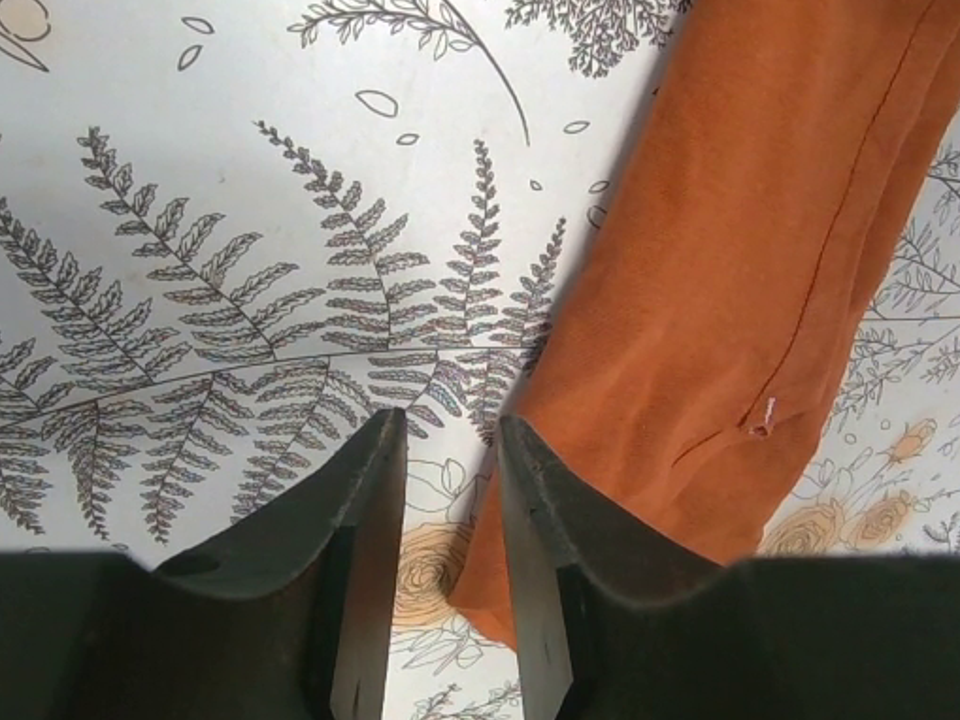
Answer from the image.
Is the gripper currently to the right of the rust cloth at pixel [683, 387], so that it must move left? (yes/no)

No

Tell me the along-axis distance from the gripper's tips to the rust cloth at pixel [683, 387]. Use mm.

Roughly 30 mm

